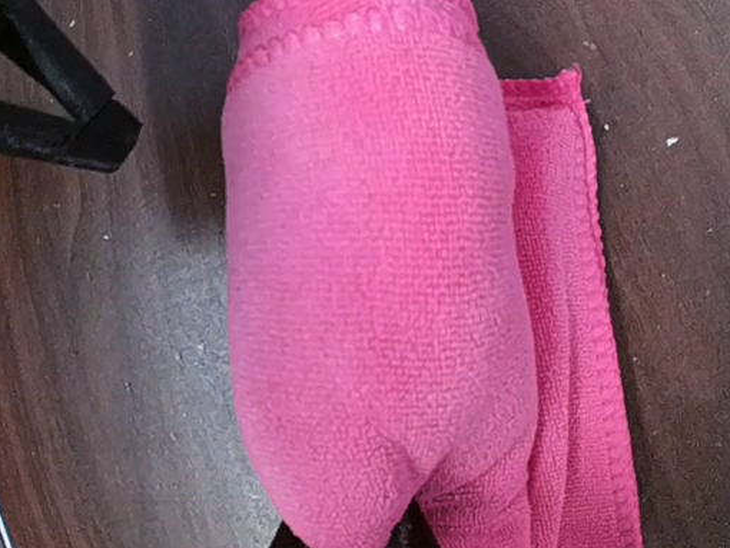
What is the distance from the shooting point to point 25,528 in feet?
0.483

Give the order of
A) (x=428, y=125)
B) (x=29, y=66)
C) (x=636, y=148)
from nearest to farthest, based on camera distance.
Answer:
(x=428, y=125), (x=29, y=66), (x=636, y=148)

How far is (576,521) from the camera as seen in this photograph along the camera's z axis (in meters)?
0.096

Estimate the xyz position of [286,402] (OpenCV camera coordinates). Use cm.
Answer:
(-1.1, 1.8, 6.5)

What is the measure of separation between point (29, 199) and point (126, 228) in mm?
59

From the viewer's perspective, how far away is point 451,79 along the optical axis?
0.217 feet

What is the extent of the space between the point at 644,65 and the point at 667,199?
1.75 inches

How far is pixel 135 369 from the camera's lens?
145 millimetres

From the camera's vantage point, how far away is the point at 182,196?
0.149 meters

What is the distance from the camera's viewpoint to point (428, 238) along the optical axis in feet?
0.213

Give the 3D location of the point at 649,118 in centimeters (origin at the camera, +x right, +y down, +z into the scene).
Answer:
(8.6, -4.6, 12.4)

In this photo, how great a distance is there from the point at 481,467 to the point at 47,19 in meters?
0.153

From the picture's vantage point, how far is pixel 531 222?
0.111 metres

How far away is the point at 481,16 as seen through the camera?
5.43 inches

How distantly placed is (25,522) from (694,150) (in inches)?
10.94

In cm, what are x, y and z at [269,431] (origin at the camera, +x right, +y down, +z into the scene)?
(-1.3, 2.3, 6.6)

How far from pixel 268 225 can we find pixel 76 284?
0.124 m

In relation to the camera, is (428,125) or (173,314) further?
(173,314)

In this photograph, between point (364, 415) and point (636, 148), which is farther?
point (636, 148)

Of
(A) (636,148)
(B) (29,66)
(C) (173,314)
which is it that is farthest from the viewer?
(C) (173,314)

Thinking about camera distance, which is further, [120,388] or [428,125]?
[120,388]

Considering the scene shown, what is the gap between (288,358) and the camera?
0.065m

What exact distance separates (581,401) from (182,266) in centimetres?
12.1
